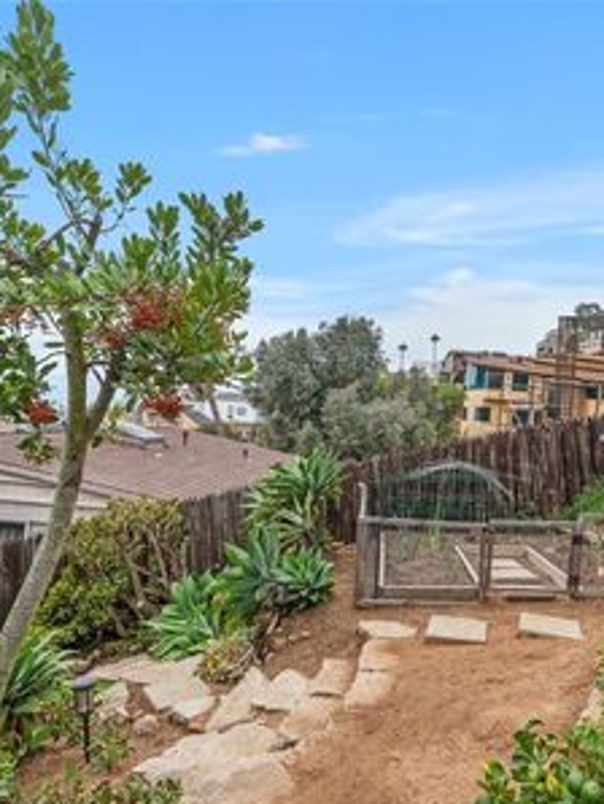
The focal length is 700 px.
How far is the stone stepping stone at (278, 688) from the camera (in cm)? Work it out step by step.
Edges: (263, 711), (302, 673)
True size ~ 35.2 cm
Apparent size = sqrt((302 - 263)**2 + (711 - 673)**2) = 54 px
Distance from the camera = focal length * true size / apparent size = 700 * 35.2 / 54 = 456.3 cm
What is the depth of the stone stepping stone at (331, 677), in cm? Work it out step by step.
Edges: (311, 679), (351, 679)
True size ~ 26.7 cm
Apparent size = 351 - 311 = 40 px
Distance from the camera = focal length * true size / apparent size = 700 * 26.7 / 40 = 467.2 cm
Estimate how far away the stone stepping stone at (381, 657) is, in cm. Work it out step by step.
Edges: (358, 658), (400, 658)
True size ~ 28.3 cm
Apparent size = 400 - 358 = 42 px
Distance from the camera = focal length * true size / apparent size = 700 * 28.3 / 42 = 471.7 cm
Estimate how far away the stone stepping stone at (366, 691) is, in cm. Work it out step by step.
Edges: (345, 706), (394, 675)
True size ~ 35.4 cm
Apparent size = sqrt((394 - 345)**2 + (706 - 675)**2) = 58 px
Distance from the camera = focal length * true size / apparent size = 700 * 35.4 / 58 = 427.2 cm
